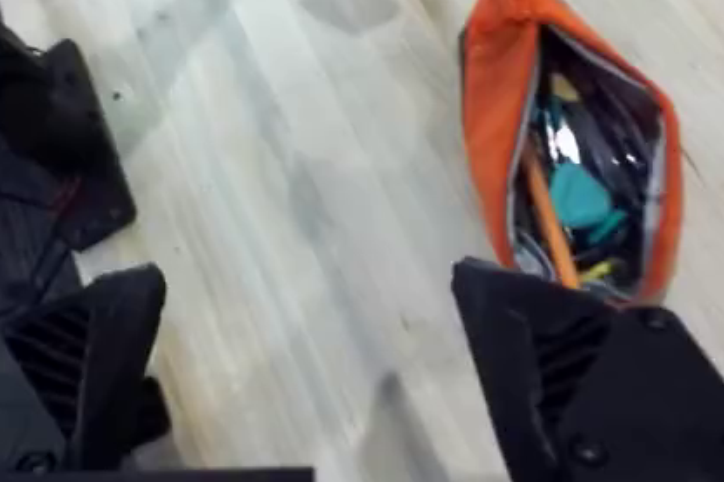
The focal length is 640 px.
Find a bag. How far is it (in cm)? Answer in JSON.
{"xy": [569, 119], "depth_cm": 40.7}
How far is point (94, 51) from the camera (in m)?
0.601
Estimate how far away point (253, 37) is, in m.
0.541
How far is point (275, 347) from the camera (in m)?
0.476
